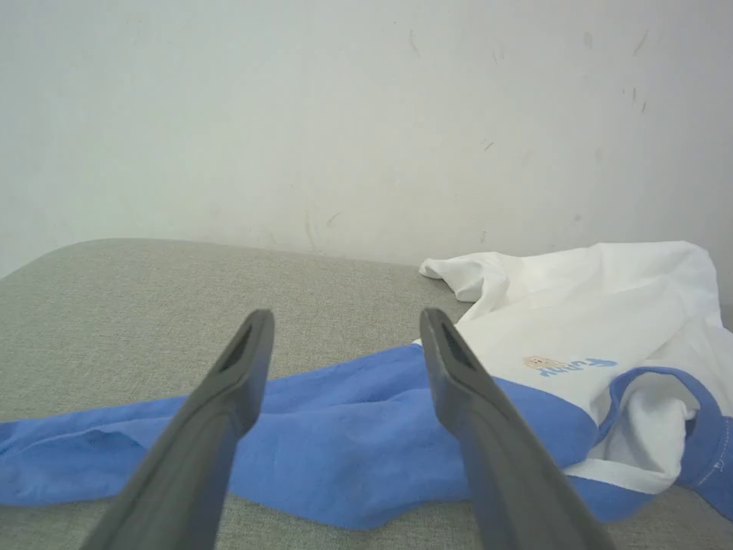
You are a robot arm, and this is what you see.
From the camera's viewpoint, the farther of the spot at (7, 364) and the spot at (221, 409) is the spot at (7, 364).
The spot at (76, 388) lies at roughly 23.3 cm from the camera.
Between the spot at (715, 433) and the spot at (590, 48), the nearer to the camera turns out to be the spot at (715, 433).
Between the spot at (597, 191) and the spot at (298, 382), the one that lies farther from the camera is the spot at (597, 191).
